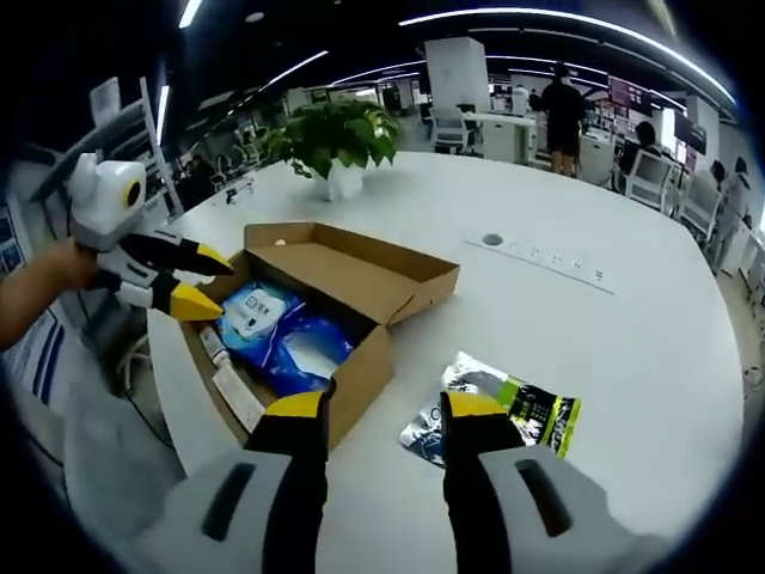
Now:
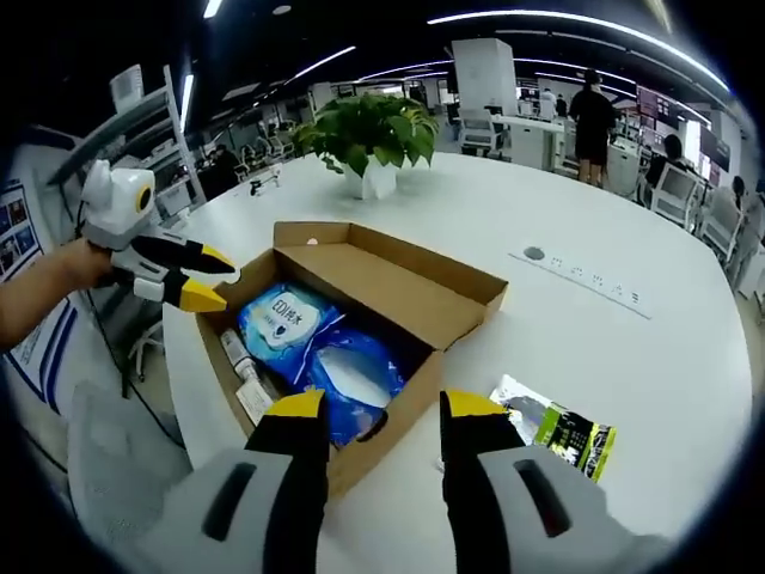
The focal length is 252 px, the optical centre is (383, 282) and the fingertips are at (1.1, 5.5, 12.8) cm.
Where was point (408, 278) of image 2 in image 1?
[365, 268]
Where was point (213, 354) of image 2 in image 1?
[194, 351]
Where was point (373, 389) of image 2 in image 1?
[328, 364]
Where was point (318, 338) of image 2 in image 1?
[282, 325]
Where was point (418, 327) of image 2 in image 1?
[369, 308]
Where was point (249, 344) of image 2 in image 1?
[224, 338]
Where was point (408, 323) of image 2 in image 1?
[360, 305]
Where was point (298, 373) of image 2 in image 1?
[265, 357]
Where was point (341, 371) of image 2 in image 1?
[302, 352]
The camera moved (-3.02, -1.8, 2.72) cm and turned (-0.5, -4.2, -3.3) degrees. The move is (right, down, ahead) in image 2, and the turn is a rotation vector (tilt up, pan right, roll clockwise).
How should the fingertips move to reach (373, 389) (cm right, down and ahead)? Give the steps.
In image 1: (328, 364)
Lens distortion: small
With the camera's turn undone = (328, 364) rotated by (0.5, 4.2, 3.3) degrees = (343, 358)
Disparity in y = 358 - 389 = -31 px
Pixels from centre = 358 - 282 = 76 px
Depth = (focal length · move down - pixels from centre · move ahead) / disparity = (252 · (-1.8) - 76 · 2.72) / (-31) = (-453.6 - 206.72) / (-31) = -660.32 / (-31) = 21.3 cm
Right of the camera ≈ -0.9 cm
Down from the camera ≈ 9.6 cm
Offset = (right, down, depth) - fingertips = (-0.9, 9.6, 21.3) - (1.1, 5.5, 12.8) = (-2.0, 4.1, 8.5) cm
Would the fingertips close on that exact spot? no
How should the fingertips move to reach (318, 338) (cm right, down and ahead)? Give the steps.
In image 1: (282, 325)
Lens distortion: small
With the camera's turn undone = (282, 325) rotated by (0.5, 4.2, 3.3) degrees = (301, 316)
Disparity in y = 316 - 338 = -22 px
Pixels from centre = 316 - 282 = 34 px
Depth = (focal length · move down - pixels from centre · move ahead) / disparity = (252 · (-1.8) - 34 · 2.72) / (-22) = (-453.6 - 92.48) / (-22) = -546.08 / (-22) = 24.8 cm
Right of the camera ≈ -6.6 cm
Down from the camera ≈ 5.8 cm
Offset = (right, down, depth) - fingertips = (-6.6, 5.8, 24.8) - (1.1, 5.5, 12.8) = (-7.7, 0.3, 12.0) cm
Would the fingertips close on that exact spot? no
